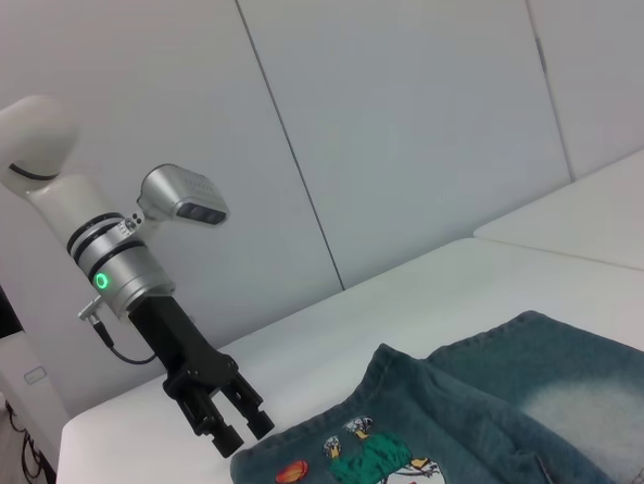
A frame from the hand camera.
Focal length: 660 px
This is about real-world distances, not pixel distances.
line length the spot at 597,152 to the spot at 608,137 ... 1 in.
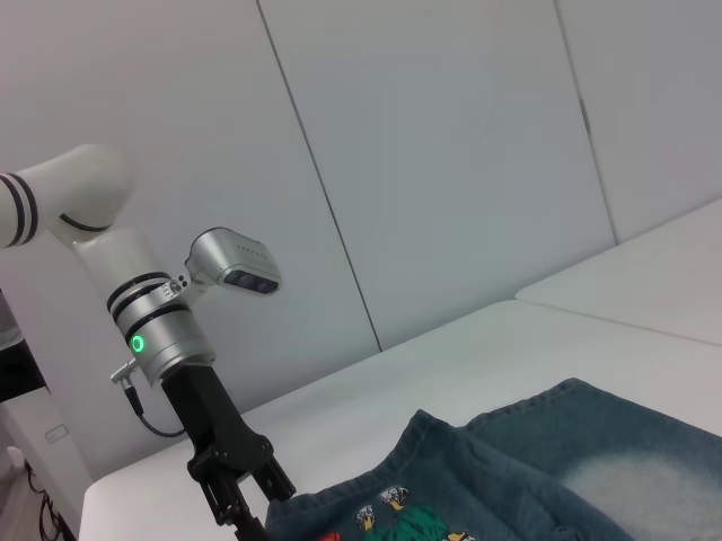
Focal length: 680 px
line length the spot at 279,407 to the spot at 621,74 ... 25 in.
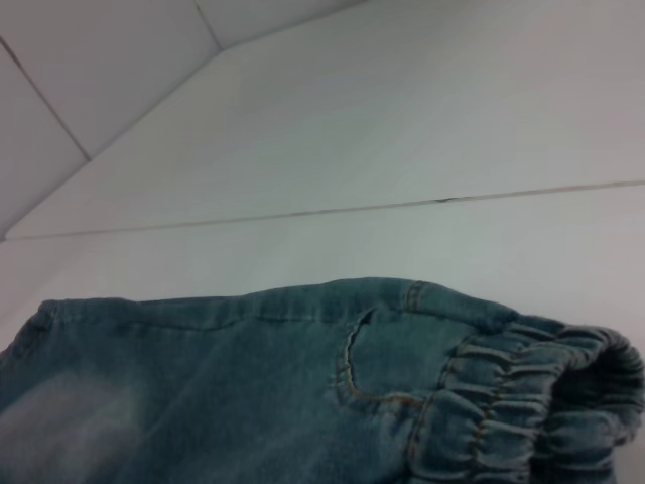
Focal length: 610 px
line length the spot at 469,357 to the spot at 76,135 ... 34 in.
